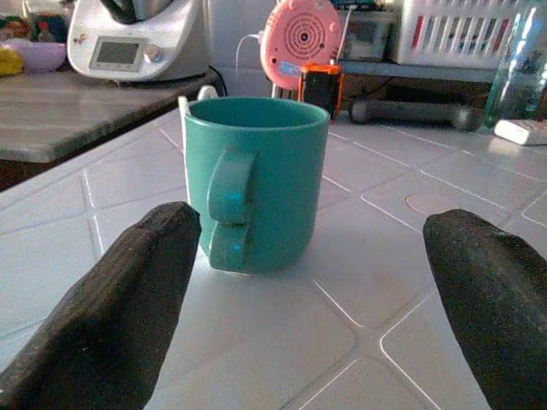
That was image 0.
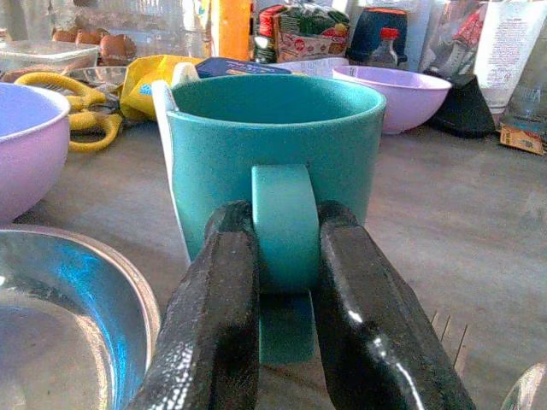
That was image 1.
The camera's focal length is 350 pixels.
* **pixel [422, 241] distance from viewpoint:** 216 mm
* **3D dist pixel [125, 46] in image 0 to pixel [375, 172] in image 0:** 637 mm
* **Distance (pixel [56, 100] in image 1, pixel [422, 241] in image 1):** 243 mm
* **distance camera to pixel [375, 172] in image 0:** 368 mm
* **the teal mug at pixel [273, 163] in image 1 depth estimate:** 94 mm
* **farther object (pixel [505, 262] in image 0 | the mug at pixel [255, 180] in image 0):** the mug at pixel [255, 180] in image 0
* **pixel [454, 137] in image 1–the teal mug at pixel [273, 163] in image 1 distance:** 386 mm
